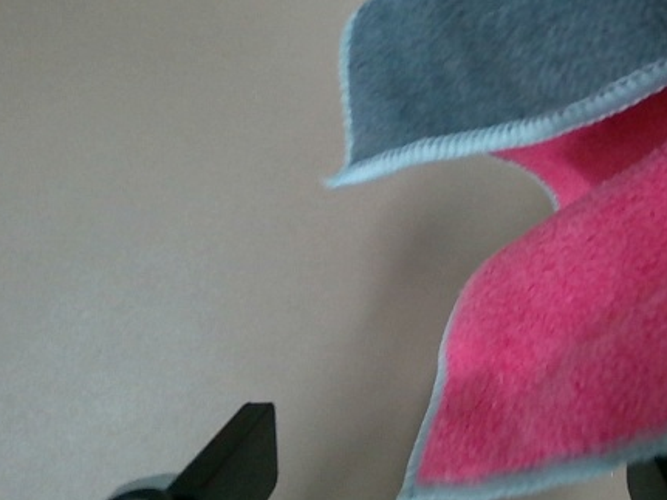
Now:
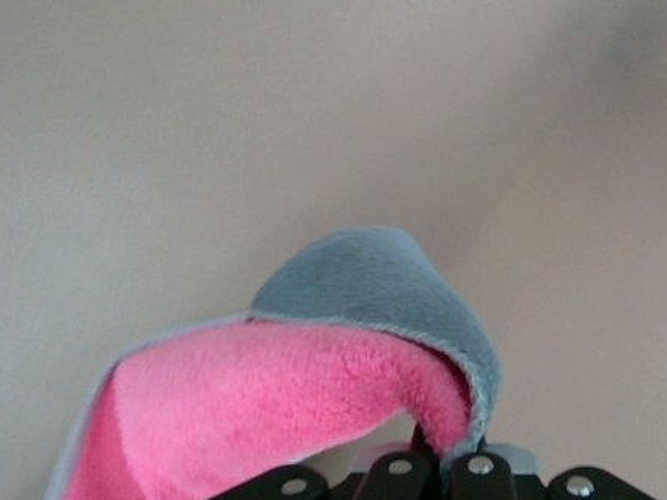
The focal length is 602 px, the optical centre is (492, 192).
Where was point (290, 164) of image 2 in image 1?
[163, 303]
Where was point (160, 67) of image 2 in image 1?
out of view
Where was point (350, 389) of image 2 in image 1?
moved
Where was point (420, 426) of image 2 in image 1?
on the gripper
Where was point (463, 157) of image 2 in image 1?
[400, 253]
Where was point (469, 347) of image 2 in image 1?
moved
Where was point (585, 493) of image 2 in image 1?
on the gripper
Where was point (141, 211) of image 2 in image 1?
out of view
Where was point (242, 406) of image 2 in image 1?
moved
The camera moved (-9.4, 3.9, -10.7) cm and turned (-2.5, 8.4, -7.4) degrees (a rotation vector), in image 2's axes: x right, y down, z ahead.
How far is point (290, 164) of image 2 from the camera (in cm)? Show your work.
Match in image 1: (163, 303)
Lens distortion: small
Corrected for the turn = (163, 303) rotated by (2.5, -8.4, 7.4) degrees = (29, 233)
Disparity in x = 29 - 290 = -261 px
Pixels from centre = 29 - 492 = -463 px
Depth = (focal length * move right - pixels from centre * move ahead) / disparity = (602 * (-9.4) - (-463) * (-10.7)) / (-261) = (-5658.8 - 4954.1) / (-261) = -10612.9 / (-261) = 40.7 cm
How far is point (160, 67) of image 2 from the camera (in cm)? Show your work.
Match in image 1: out of view, so can't triangulate
Depth ≈ 37.3 cm
